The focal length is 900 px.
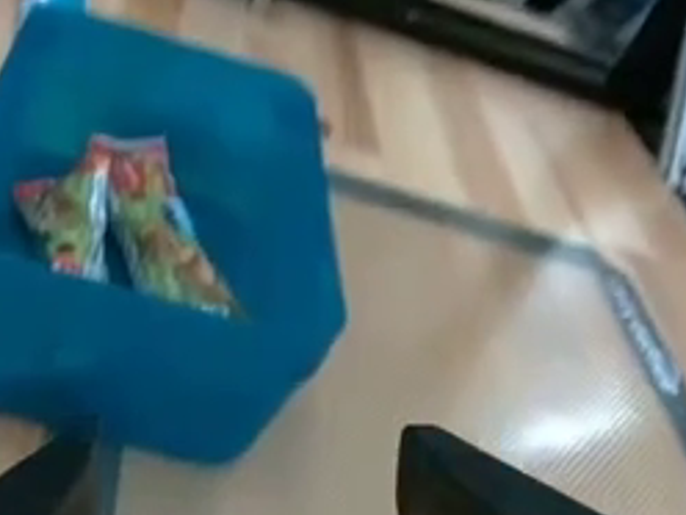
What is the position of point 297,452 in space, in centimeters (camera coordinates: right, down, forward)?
(-1.7, 7.0, 31.8)

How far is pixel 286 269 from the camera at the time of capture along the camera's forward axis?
13.33 inches

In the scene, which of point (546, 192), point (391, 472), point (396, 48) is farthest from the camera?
point (396, 48)

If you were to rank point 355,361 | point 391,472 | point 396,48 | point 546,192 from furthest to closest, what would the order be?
point 396,48 > point 546,192 > point 355,361 > point 391,472

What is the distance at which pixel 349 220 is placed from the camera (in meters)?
0.469

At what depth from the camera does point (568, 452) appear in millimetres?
384

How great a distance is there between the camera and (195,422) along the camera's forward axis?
272mm

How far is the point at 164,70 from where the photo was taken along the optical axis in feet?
1.299

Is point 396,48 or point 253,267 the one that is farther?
point 396,48

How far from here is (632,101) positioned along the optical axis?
2.562 ft

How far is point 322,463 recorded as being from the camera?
31.9 cm

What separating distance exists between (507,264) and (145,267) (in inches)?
9.09

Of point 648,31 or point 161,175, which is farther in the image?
point 648,31

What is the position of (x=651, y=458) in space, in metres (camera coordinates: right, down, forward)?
(0.128, 0.086, 0.405)

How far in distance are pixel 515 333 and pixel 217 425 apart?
0.207 metres

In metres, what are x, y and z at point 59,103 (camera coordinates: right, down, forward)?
(-0.127, -0.069, 0.391)

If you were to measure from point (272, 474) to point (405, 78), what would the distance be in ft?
1.374

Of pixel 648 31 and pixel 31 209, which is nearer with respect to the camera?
pixel 31 209

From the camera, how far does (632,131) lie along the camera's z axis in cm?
76.6

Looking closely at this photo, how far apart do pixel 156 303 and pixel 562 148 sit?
1.602 feet

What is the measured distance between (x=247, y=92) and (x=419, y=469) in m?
0.324

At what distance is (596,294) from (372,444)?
0.215m

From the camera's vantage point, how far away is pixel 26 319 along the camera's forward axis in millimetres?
243
